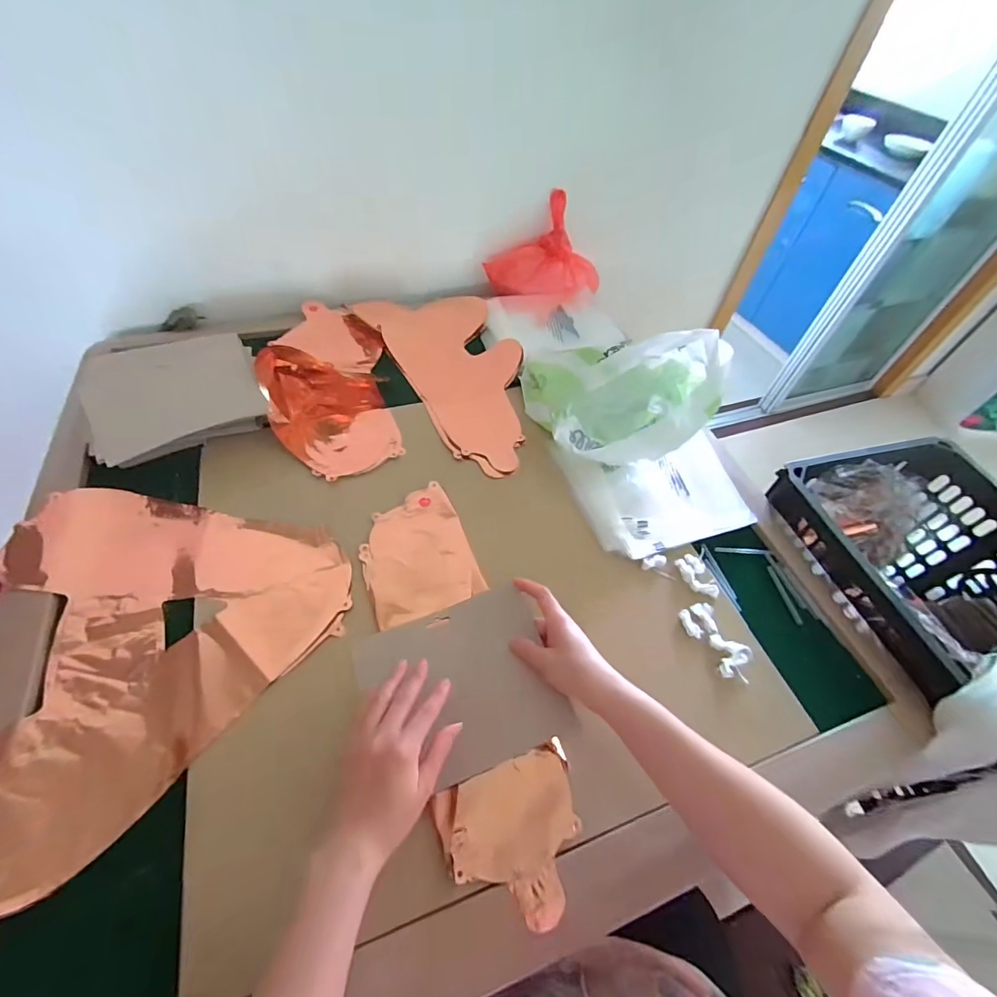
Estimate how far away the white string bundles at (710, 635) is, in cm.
51.9
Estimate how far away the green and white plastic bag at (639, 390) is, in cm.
65.8
